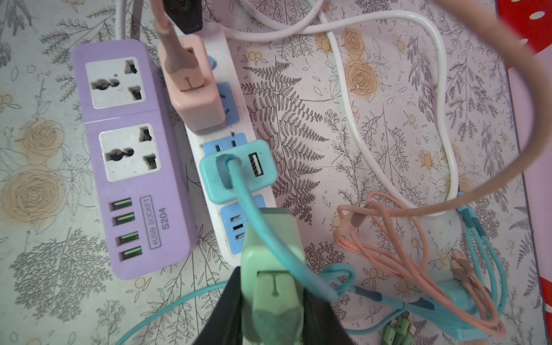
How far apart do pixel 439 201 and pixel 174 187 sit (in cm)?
27.8

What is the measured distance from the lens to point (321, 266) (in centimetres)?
18.4

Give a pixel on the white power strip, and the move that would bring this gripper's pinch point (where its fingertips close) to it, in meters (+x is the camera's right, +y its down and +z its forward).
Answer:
(222,44), offset (-0.041, -0.147, 0.068)

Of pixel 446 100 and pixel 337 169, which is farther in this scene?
pixel 446 100

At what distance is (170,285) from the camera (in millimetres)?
157

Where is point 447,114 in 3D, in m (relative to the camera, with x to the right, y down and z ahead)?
(0.220, -0.064, 0.243)

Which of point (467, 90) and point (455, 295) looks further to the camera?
point (467, 90)

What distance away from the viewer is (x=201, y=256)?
0.165 m

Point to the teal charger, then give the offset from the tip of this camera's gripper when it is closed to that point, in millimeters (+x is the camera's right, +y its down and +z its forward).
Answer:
(218, 191), offset (-28, -39, 7)

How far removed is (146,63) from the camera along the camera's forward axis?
0.481 ft

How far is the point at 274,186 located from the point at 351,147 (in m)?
0.094

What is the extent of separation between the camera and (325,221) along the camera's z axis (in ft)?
0.627

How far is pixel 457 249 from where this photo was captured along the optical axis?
22.0cm

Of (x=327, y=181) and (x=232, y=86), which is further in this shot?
(x=327, y=181)

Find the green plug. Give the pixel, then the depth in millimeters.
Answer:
(256, 259), 74 millimeters

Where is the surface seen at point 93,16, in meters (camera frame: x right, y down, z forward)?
(-0.160, -0.127, 0.172)

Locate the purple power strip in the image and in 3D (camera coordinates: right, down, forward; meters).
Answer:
(119, 116), at (-0.109, -0.035, 0.138)

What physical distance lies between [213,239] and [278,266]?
0.110 meters

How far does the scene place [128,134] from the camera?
0.137 metres

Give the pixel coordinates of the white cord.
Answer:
[442, 89]

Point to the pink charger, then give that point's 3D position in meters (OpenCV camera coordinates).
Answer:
(197, 101), at (-0.041, -0.034, 0.106)

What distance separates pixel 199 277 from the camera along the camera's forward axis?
162 millimetres

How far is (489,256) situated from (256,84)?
0.326 metres
